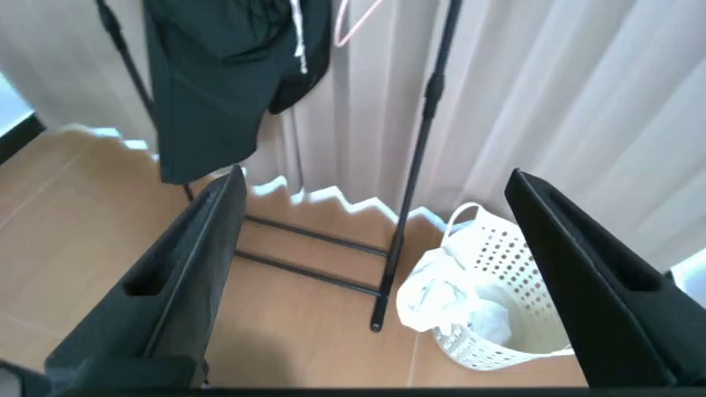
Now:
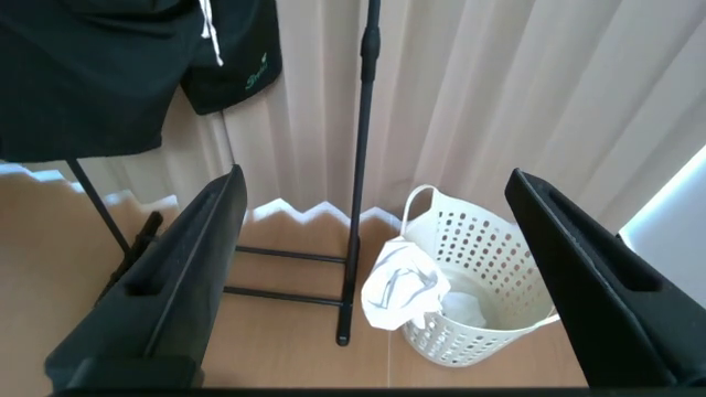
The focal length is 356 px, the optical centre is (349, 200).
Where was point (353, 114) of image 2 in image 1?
[412, 125]
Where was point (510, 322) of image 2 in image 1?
[534, 339]
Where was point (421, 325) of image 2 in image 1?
[447, 332]
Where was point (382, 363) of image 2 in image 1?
[408, 352]
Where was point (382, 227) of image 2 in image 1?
[426, 226]
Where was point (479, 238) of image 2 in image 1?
[517, 256]
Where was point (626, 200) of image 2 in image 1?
[684, 238]
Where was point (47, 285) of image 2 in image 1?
[137, 239]
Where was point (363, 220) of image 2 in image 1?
[409, 218]
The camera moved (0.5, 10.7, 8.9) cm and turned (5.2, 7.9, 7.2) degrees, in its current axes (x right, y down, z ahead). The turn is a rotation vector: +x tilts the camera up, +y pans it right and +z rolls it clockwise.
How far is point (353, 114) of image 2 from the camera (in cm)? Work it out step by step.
Same point in image 1: (412, 125)
Lens distortion: small
Corrected for the turn = (412, 125) rotated by (-5.2, -7.9, -7.2) degrees = (354, 155)
Shift in y = 155 - 114 = 41 px
Pixels from centre = 155 - 200 = -45 px
Depth = (focal length · move down - pixels from centre · move ahead) / shift = (356 · 10.7 - (-45) · 8.9) / 41 = (3809.2 - (-400.5)) / 41 = 4209.7 / 41 = 102.7 cm
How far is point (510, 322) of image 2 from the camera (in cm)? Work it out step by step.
Same point in image 1: (534, 339)
Lens distortion: small
Corrected for the turn = (534, 339) rotated by (-5.2, -7.9, -7.2) degrees = (498, 346)
Shift in y = 346 - 322 = 24 px
Pixels from centre = 346 - 200 = 146 px
Depth = (focal length · move down - pixels from centre · move ahead) / shift = (356 · 10.7 - 146 · 8.9) / 24 = (3809.2 - 1299.4) / 24 = 2509.8 / 24 = 104.6 cm
